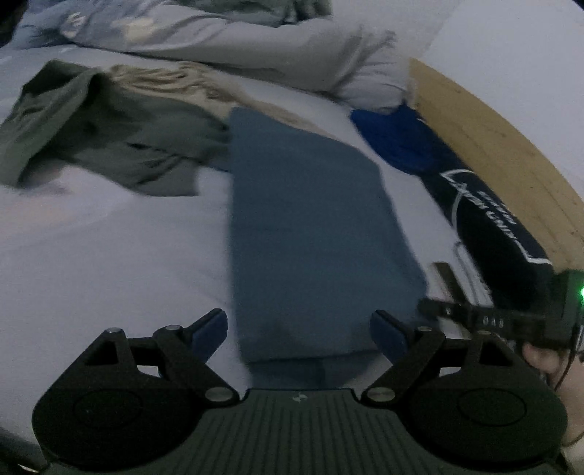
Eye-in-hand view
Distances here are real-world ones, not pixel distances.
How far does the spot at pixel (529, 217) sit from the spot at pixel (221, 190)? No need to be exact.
0.95 metres

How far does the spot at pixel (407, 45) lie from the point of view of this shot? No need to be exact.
1.10 metres

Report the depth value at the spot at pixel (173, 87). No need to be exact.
0.32 metres

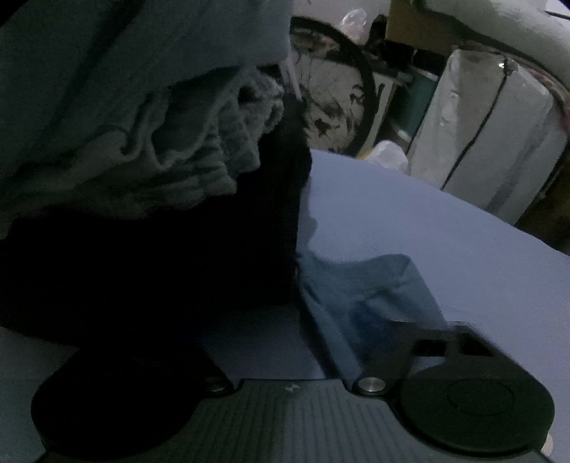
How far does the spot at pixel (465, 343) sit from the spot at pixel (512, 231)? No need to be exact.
0.34 metres

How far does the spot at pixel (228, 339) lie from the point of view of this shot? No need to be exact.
0.12 metres

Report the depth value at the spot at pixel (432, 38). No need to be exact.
0.61 metres

